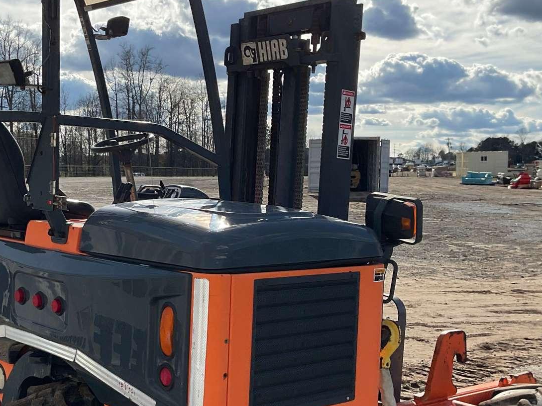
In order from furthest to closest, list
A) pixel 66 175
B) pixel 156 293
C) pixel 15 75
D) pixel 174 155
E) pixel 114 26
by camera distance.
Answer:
pixel 66 175
pixel 174 155
pixel 114 26
pixel 15 75
pixel 156 293

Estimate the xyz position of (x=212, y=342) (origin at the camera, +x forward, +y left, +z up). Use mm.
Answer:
(2932, 218, -520)

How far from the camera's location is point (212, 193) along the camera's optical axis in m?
8.90

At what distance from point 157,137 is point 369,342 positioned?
62.1 inches

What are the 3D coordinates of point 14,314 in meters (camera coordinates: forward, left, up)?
(3.85, 1.27, -0.55)

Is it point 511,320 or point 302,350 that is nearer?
point 302,350

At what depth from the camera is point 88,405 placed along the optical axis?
3.47 metres

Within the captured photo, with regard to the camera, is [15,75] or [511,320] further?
[511,320]

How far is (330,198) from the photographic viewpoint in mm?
4244

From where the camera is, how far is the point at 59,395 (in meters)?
3.46

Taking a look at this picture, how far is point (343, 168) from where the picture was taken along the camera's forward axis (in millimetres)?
4236

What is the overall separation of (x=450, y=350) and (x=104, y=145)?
7.33ft

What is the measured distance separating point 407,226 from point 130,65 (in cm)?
257

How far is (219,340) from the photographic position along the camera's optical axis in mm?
2942

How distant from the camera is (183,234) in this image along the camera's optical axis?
10.1 feet

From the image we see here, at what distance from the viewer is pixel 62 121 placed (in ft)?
11.8

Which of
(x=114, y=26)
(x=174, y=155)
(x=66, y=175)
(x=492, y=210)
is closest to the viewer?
(x=114, y=26)

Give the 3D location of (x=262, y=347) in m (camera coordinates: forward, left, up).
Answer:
(3.11, 0.03, -0.57)

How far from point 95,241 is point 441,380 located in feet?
6.33

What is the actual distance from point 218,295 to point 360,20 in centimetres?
200

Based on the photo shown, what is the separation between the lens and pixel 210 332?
293cm

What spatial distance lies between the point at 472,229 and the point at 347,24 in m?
18.4

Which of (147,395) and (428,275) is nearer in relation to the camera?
(147,395)
